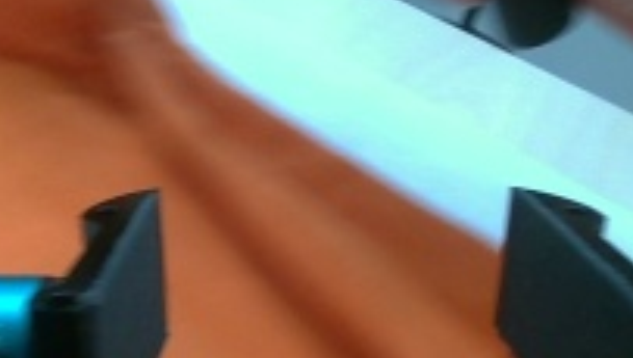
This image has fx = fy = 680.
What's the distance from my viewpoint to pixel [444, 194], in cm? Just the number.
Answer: 27.2
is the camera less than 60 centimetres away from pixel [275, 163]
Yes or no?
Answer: Yes
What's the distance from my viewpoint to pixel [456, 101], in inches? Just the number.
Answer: 13.9
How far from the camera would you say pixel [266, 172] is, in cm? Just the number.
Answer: 24.3
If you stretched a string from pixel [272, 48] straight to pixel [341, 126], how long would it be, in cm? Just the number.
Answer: 6.1
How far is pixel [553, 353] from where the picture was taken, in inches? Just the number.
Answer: 3.7
